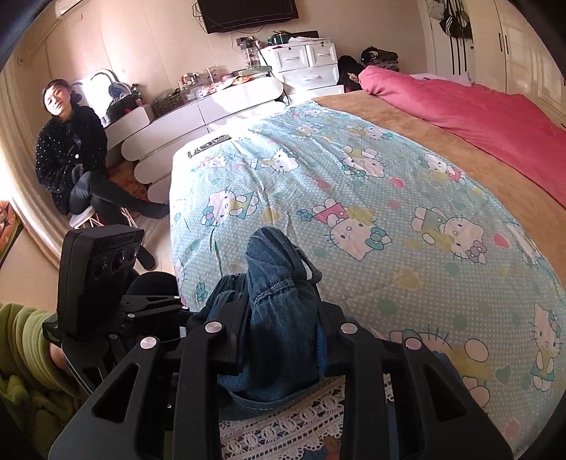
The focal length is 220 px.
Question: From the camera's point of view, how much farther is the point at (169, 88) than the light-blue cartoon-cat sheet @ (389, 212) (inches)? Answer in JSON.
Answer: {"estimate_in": 37.5}

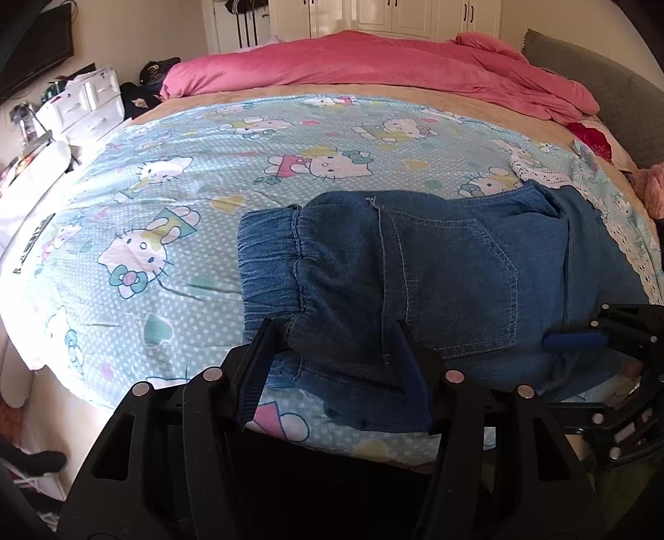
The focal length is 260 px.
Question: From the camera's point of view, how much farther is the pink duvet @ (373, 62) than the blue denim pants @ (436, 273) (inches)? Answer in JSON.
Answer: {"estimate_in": 16.4}

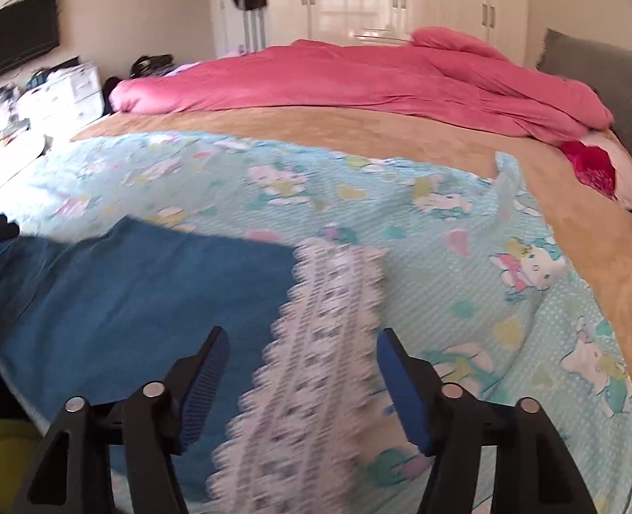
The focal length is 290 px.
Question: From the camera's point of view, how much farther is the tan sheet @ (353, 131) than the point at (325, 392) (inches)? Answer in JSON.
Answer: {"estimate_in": 14.6}

